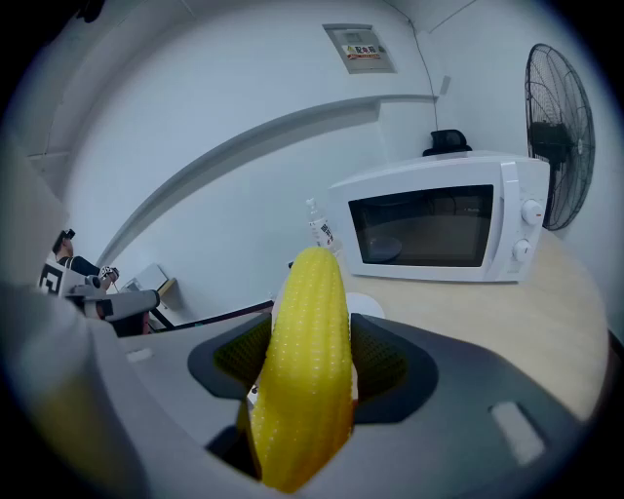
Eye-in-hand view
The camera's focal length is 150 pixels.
Operator: Guess how far the surface at (442,172) is from the lens. Give it in centimeters. A rough figure will do. Number only.
Robot: 17
Operator: From the camera, how far is the surface at (415,197) (centimeters)? A rough figure will do. Number only.
Robot: 22
Operator: How far away does the surface at (363,270) sit from the point where this was shot (centimeters)? A rough figure will do. Number only.
Robot: 38
Operator: Is it more than 200cm from the camera to the surface at (224,258)?
Robot: No.
Operator: Answer this for the image: the surface at (264,346) closer to the camera than the surface at (208,148)?
Robot: Yes.
Operator: Compute the depth of the surface at (244,168) in camera coordinates. Give it in centimeters. A rough figure will do. Number only.
Robot: 99
Operator: Give an estimate of the distance between the surface at (363,270) and the surface at (442,172). Give it in centimeters. A rough figure will do. Number only.
Robot: 28
